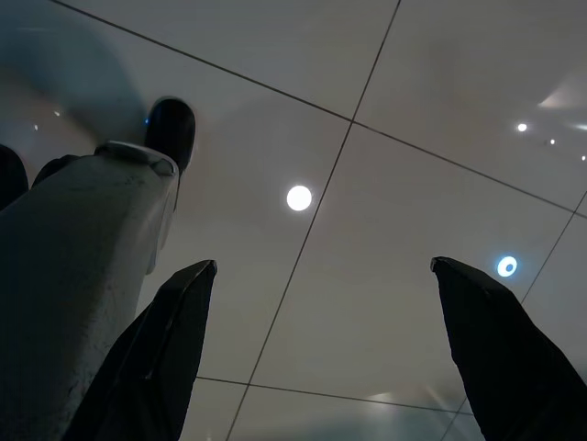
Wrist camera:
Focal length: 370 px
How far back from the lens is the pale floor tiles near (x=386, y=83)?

Measured from the camera, the pale floor tiles near (x=386, y=83) are 630 mm away.

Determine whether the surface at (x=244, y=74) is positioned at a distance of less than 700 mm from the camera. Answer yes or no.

yes

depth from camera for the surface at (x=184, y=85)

As far as I can tell, the surface at (x=184, y=85) is 556 mm from the camera.

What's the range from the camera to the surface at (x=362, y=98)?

The distance from the camera to the surface at (x=362, y=98) is 630 mm.

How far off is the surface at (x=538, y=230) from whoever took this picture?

The estimated depth of the surface at (x=538, y=230) from the camera is 827 mm.

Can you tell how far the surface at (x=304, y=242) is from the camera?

From where the picture was taken, the surface at (x=304, y=242) is about 702 mm away.

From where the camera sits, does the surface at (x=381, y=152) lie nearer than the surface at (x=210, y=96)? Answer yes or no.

no

